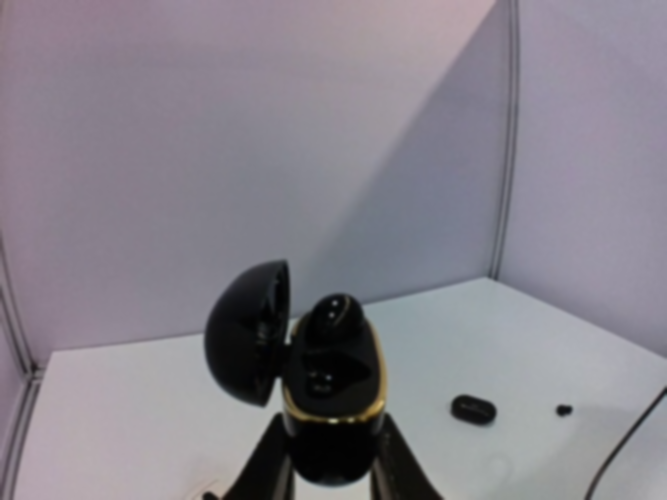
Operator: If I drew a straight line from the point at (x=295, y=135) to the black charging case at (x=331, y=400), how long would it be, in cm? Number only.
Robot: 60.0
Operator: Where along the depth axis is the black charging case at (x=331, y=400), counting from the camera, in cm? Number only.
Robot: 6.7
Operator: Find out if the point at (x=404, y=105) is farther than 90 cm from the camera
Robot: No.
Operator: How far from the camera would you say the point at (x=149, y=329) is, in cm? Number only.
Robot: 57.9
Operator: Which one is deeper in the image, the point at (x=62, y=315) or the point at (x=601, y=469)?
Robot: point at (x=62, y=315)
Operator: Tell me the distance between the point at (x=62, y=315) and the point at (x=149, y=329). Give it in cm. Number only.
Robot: 16.7
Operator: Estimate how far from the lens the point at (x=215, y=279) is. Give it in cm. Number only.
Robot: 61.8
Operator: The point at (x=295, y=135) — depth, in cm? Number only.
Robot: 61.8
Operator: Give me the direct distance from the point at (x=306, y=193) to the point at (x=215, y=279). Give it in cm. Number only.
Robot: 23.3
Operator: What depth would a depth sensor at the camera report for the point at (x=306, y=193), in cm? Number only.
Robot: 66.1
